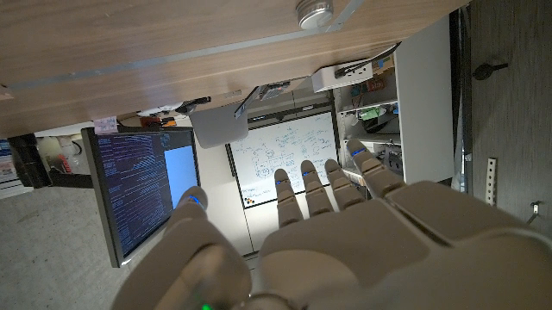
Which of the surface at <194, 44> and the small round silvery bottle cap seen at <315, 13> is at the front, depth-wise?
small round silvery bottle cap seen at <315, 13>
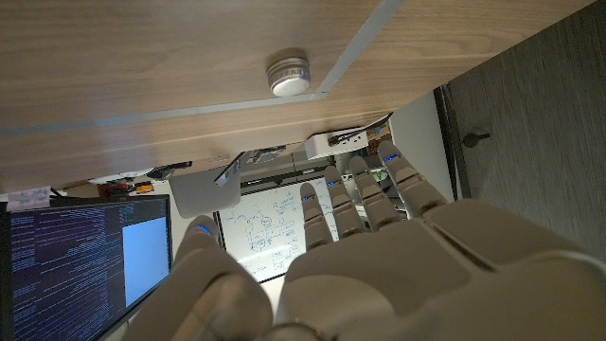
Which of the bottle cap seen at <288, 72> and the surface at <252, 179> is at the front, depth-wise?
bottle cap seen at <288, 72>
